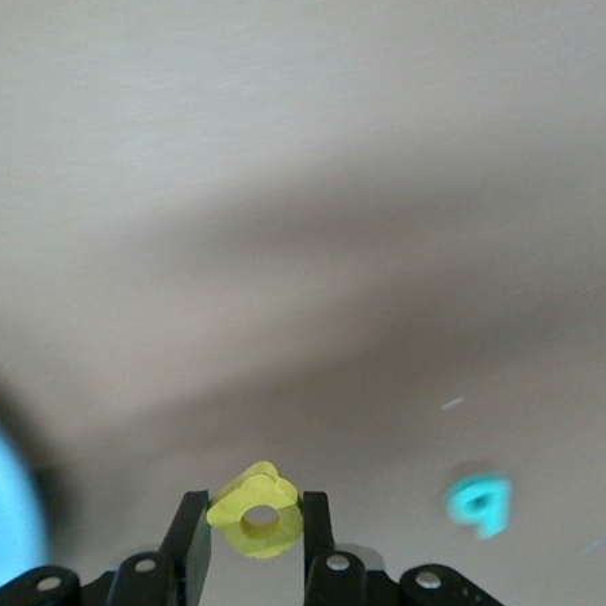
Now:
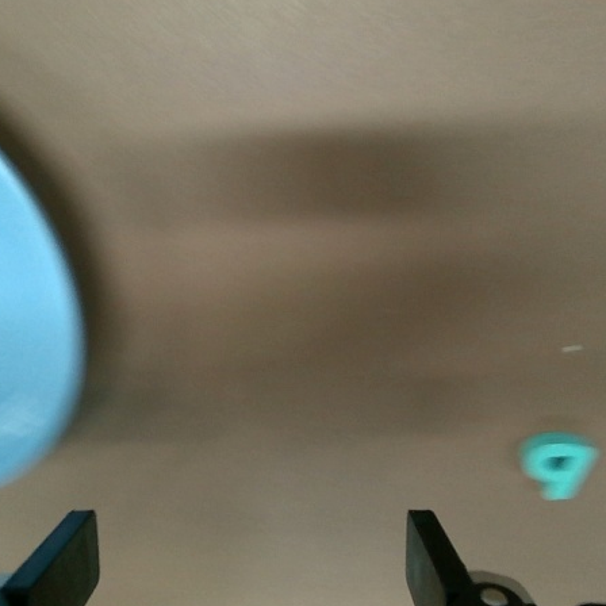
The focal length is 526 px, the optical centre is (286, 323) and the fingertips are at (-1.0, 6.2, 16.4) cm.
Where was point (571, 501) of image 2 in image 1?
[504, 532]
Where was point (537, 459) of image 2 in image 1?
[460, 504]
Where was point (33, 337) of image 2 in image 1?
out of view
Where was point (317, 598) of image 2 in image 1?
out of view
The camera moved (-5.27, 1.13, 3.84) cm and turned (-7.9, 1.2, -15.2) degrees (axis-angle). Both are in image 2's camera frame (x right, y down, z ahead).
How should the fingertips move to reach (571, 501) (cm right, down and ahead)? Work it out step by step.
Match in image 1: (504, 532)
Lens distortion: small
Without the rotation = (504, 532) rotated by (7.9, -1.2, 15.2) degrees = (431, 496)
Parallax in x = 431 - 571 = -140 px
Pixels from centre = 431 - 286 = 145 px
Depth = (focal length · move right - pixels from centre · move ahead) / parallax = (526 · (-5.27) - 145 · 3.84) / (-140) = (-2772.02 - 556.8) / (-140) = -3328.82 / (-140) = 23.8 cm
Right of the camera = (x - centre x) · depth / focal length = (571 - 286) · 23.8 / 526 = 12.9 cm
Down from the camera = (y - centre y) · depth / focal length = (501 - 323) · 23.8 / 526 = 8.1 cm
Offset = (right, down, depth) - fingertips = (12.9, 8.1, 23.8) - (-1.0, 6.2, 16.4) = (13.9, 1.9, 7.4) cm
Would the fingertips close on that exact spot? no
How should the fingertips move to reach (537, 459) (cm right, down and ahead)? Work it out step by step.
Match in image 1: (460, 504)
Lens distortion: small
Without the rotation = (460, 504) rotated by (7.9, -1.2, 15.2) degrees = (399, 462)
Parallax in x = 399 - 537 = -138 px
Pixels from centre = 399 - 286 = 113 px
Depth = (focal length · move right - pixels from centre · move ahead) / parallax = (526 · (-5.27) - 113 · 3.84) / (-138) = (-2772.02 - 433.92) / (-138) = -3205.94 / (-138) = 23.2 cm
Right of the camera = (x - centre x) · depth / focal length = (537 - 286) · 23.2 / 526 = 11.1 cm
Down from the camera = (y - centre y) · depth / focal length = (459 - 323) · 23.2 / 526 = 6.0 cm
Offset = (right, down, depth) - fingertips = (11.1, 6.0, 23.2) - (-1.0, 6.2, 16.4) = (12.1, -0.2, 6.8) cm
Would the fingertips close on that exact spot? no
